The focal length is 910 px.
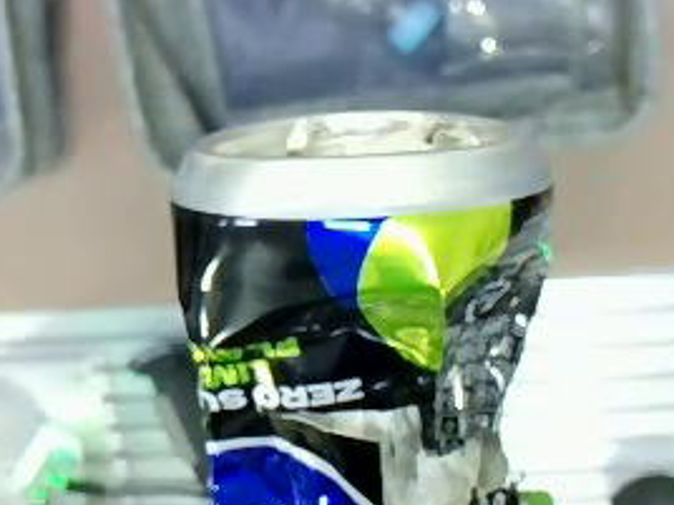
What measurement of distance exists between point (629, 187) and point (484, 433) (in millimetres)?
479

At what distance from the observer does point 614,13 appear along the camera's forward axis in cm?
50.7

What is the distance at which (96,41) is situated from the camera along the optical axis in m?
0.57

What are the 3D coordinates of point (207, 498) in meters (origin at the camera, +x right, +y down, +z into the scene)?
(-0.118, 0.223, 0.810)

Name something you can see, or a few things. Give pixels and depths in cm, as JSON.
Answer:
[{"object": "can", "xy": [360, 450], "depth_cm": 10.7}]

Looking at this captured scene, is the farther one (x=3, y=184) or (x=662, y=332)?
(x=662, y=332)

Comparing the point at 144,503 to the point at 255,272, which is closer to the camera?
the point at 255,272

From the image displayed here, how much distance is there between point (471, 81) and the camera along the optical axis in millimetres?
544

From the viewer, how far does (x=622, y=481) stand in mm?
780

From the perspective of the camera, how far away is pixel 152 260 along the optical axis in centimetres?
61.1

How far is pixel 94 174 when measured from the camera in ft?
1.96

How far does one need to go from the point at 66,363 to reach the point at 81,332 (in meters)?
0.04

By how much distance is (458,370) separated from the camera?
107 millimetres

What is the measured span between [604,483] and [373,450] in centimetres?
73.8

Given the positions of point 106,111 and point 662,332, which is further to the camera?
point 662,332

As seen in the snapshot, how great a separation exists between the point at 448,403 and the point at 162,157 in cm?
42.2

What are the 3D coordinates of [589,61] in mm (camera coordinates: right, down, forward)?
(149, -114, 523)

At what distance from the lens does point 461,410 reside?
4.27 inches
